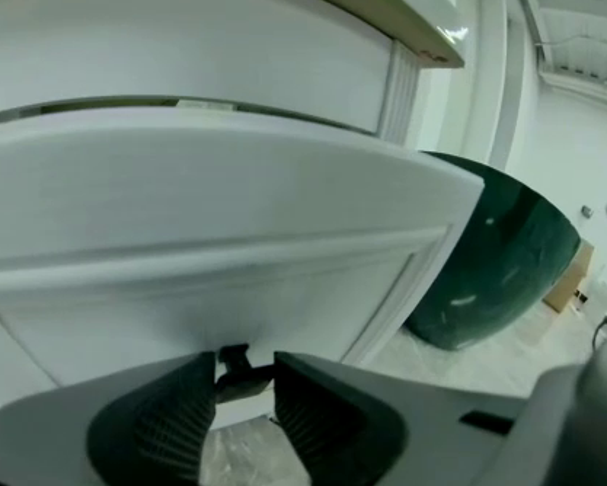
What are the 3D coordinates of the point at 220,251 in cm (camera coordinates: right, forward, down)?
(-2.9, 7.3, 0.3)

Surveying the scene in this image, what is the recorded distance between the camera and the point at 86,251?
0.046 meters

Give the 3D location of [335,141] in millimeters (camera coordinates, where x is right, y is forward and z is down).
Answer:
(12, 75, -35)

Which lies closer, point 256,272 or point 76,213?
point 76,213

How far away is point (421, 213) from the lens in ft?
0.392

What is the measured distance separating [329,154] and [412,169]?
0.049 metres

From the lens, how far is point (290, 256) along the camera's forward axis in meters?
0.090

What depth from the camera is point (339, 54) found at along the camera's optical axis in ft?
0.464

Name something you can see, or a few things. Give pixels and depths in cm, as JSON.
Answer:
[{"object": "small dark handle", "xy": [245, 368], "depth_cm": 9.4}]

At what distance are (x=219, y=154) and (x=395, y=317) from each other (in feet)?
0.511

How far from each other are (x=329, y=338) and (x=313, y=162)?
4.25 inches

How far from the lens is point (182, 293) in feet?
0.250

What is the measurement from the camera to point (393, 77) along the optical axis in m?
0.179

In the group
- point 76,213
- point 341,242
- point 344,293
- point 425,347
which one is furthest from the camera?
point 425,347

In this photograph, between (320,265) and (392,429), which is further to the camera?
(320,265)

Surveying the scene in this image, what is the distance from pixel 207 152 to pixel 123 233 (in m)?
0.036

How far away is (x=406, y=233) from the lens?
4.73 inches

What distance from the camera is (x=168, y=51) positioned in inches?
3.33
